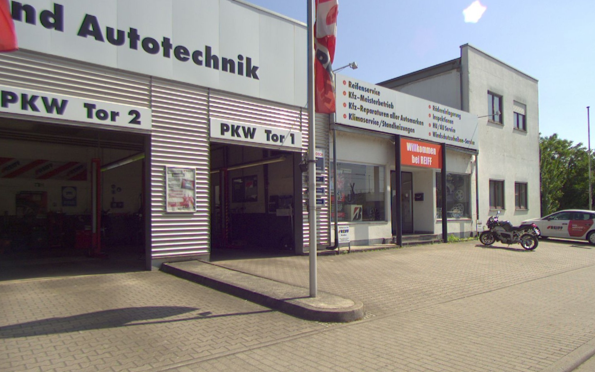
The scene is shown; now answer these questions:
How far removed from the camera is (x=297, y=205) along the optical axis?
12.5 m

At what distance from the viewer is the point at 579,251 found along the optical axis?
14364 millimetres

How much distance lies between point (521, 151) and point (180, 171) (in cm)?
1932

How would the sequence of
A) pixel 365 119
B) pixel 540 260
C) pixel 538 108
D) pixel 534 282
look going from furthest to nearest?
pixel 538 108, pixel 365 119, pixel 540 260, pixel 534 282

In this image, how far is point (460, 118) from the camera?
17685 millimetres

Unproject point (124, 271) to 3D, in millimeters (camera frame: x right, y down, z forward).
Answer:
(-3911, 1867, 9463)

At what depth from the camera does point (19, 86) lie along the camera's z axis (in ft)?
26.6

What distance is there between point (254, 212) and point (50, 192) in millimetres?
7932

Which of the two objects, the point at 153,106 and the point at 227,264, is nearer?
the point at 153,106

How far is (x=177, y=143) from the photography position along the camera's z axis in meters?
9.96

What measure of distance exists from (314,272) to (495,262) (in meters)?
5.35

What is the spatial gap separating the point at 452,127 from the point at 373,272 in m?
10.3

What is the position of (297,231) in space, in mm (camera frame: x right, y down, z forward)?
(-2, 1338, 12442)

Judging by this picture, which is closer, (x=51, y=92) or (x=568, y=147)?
(x=51, y=92)

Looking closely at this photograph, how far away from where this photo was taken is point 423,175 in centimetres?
1725

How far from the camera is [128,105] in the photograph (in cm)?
932

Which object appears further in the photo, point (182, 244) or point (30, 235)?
point (30, 235)

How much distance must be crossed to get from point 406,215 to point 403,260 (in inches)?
276

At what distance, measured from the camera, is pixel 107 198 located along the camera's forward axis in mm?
17636

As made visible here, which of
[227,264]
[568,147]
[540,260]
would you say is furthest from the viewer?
[568,147]

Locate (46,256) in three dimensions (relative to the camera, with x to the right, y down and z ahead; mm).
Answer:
(-7928, 2159, 13343)

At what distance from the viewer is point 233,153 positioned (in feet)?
57.7

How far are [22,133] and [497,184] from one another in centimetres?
2085
